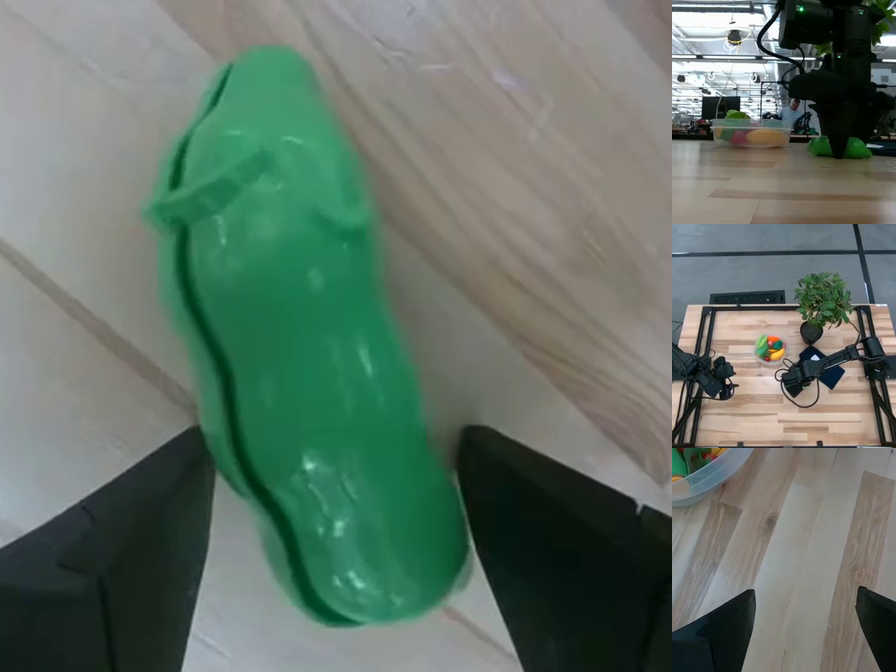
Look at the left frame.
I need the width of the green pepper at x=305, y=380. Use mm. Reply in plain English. The green pepper at x=305, y=380 is approximately 31 mm in width.
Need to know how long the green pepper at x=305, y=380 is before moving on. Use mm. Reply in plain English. The longest measurement of the green pepper at x=305, y=380 is around 85 mm.
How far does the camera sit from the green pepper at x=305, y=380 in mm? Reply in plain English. In this image, the depth of the green pepper at x=305, y=380 is roughly 86 mm.
